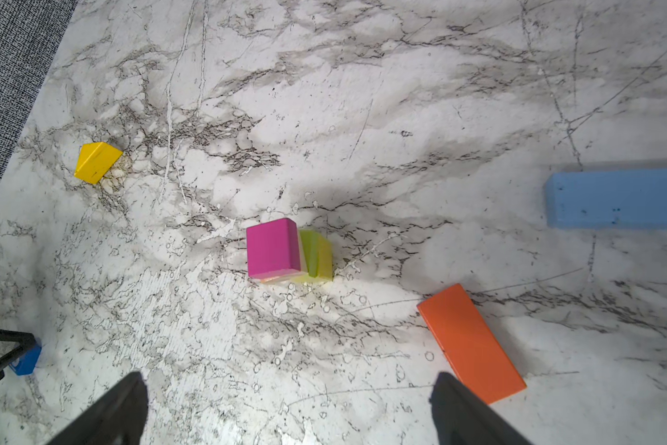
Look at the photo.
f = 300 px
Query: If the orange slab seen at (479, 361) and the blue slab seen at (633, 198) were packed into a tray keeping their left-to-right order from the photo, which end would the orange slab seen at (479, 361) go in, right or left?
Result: left
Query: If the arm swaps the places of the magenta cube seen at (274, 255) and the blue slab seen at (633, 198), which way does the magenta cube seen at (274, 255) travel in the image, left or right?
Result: right
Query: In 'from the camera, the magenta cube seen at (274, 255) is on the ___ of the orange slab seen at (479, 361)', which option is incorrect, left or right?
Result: right
